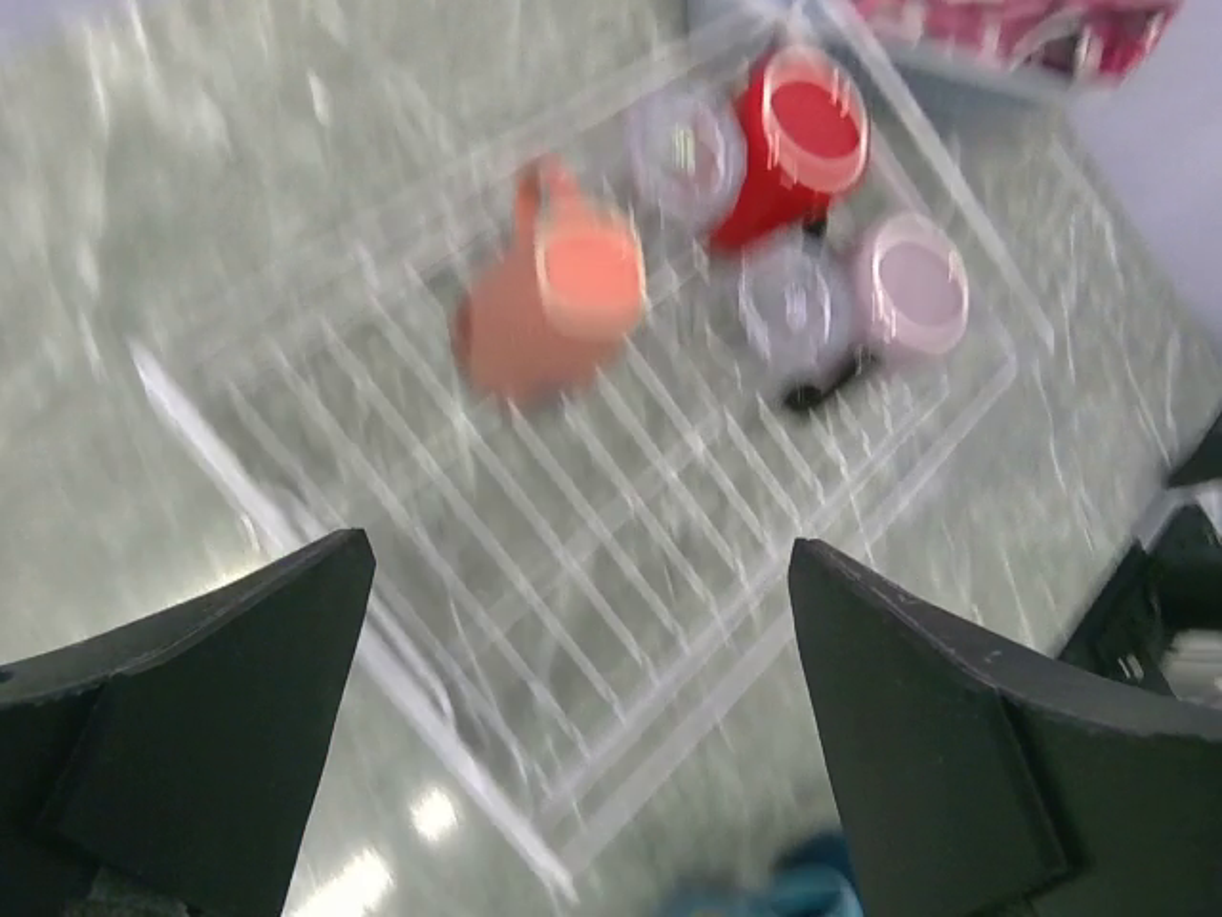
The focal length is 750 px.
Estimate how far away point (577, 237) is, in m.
0.31
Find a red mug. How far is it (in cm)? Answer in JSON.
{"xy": [804, 119], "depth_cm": 39.9}
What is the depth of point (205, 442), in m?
0.38
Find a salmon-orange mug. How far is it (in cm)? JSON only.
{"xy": [554, 310], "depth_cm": 31.0}
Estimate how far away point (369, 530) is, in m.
0.41
